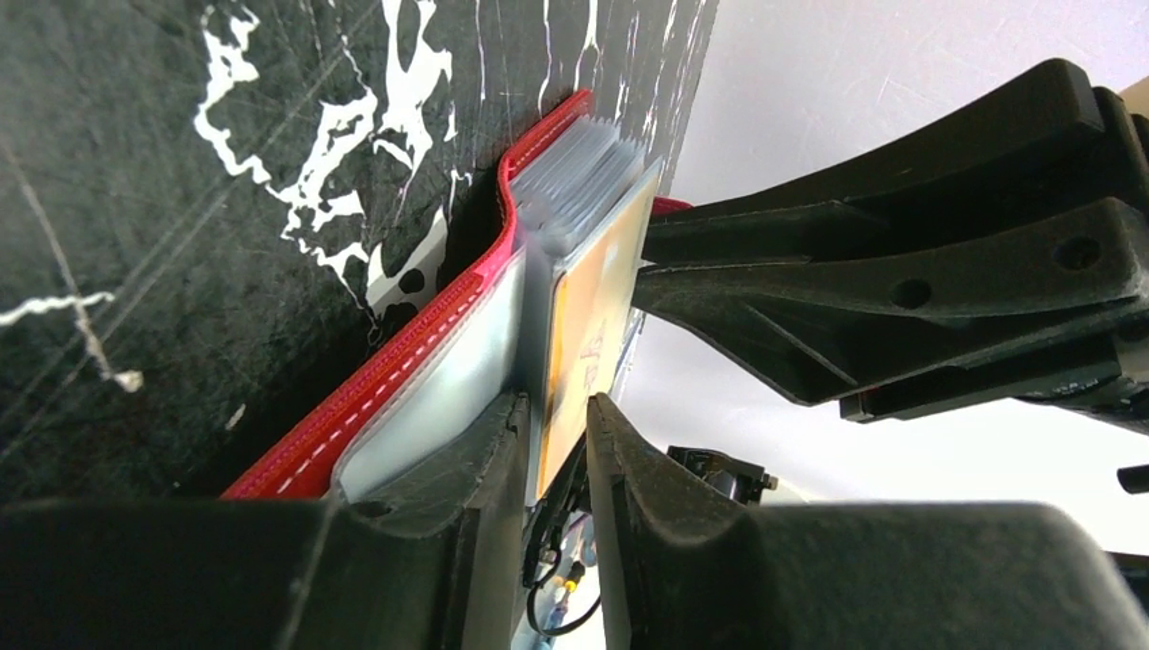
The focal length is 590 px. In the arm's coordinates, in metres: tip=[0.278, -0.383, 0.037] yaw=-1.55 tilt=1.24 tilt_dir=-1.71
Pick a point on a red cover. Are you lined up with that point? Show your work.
Red cover: at (289, 474)
Where the gripper would land if lowered vertically: (554, 400)
Offset right in the image ≈ -0.049 m
Offset up in the image ≈ 0.068 m, after correcting for the viewing angle (in raw pixels, the point is below the landing spot)
Image right, in the arm's axes = (cos(yaw), sin(yaw)) = (cos(-1.55), sin(-1.55)) = (0.021, -1.000)
Image up, in the arm's axes = (-sin(yaw), cos(yaw)) = (1.000, 0.021)
Move = offset right × image right + offset up × image up = -0.049 × (0.021, -1.000) + 0.068 × (1.000, 0.021) = (0.067, 0.050) m
New position = tip + move = (0.278, -0.383) + (0.067, 0.050) = (0.345, -0.333) m
Length of the move = √(0.067² + 0.050²) = 0.084 m
Lined up (within 0.02 m)? 0.084 ≥ 0.02, so no
